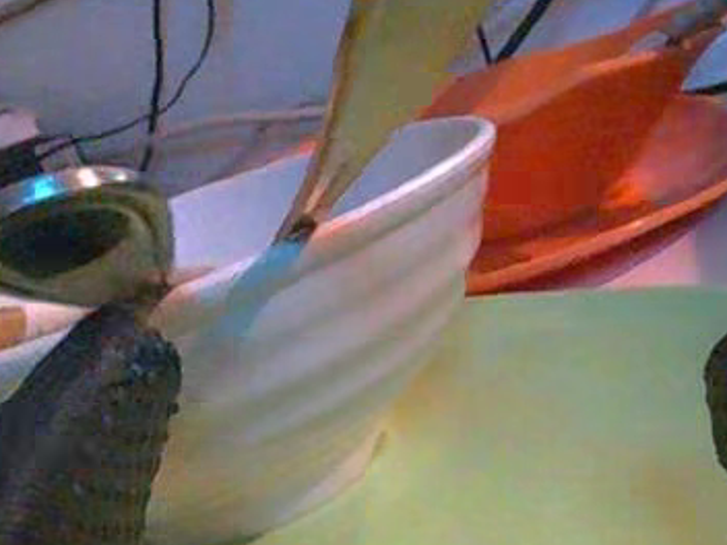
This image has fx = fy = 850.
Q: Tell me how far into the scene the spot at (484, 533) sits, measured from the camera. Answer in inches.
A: 6.3
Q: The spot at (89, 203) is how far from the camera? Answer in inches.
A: 3.6
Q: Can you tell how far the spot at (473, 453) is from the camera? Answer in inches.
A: 7.4
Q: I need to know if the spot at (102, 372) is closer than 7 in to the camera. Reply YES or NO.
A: YES
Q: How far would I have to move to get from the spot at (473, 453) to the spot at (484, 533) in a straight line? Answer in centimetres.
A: 2.9
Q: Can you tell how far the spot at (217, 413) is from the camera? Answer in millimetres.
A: 151
